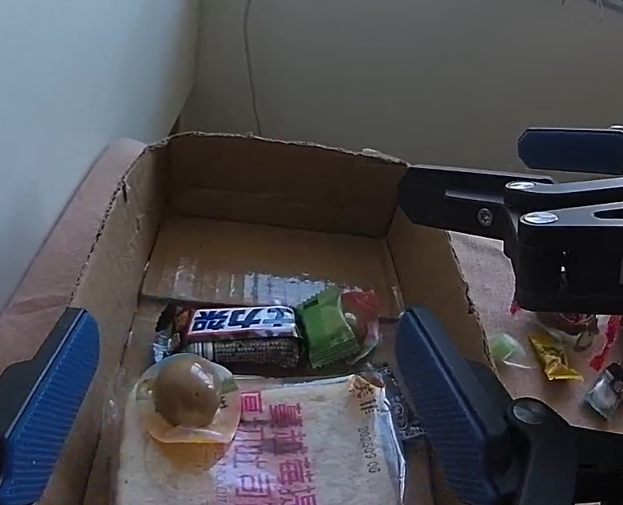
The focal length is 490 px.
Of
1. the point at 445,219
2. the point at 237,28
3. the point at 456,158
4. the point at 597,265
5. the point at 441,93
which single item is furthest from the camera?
the point at 456,158

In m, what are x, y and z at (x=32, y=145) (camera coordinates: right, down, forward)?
(-0.164, -0.060, 0.249)

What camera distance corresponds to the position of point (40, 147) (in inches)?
10.28

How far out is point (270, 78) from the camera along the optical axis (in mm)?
748

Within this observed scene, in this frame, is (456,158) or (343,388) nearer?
(343,388)

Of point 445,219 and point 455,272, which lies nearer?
point 445,219

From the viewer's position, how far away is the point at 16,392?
0.253 ft

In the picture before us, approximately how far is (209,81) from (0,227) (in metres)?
0.588

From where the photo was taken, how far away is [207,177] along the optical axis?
1.013 feet

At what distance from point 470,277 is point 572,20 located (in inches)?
24.96

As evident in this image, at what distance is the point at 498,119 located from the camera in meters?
0.800

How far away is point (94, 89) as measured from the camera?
0.338 meters

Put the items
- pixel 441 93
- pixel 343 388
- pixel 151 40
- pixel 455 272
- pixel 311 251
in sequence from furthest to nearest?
pixel 441 93 → pixel 151 40 → pixel 311 251 → pixel 455 272 → pixel 343 388

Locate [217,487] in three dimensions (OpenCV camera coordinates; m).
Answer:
(-0.031, 0.085, 0.159)

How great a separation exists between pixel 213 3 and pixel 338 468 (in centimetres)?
69.7

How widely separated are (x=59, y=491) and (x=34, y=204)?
7.33 inches

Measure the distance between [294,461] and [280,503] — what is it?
0.019m

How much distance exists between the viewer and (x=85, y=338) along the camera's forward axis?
10.5cm

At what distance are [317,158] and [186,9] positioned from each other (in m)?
0.419

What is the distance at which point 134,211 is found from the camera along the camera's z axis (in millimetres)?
257

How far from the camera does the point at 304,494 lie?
0.161m

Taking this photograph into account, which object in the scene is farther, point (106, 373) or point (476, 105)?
point (476, 105)

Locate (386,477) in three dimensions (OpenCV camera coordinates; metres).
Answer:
(0.030, 0.085, 0.169)
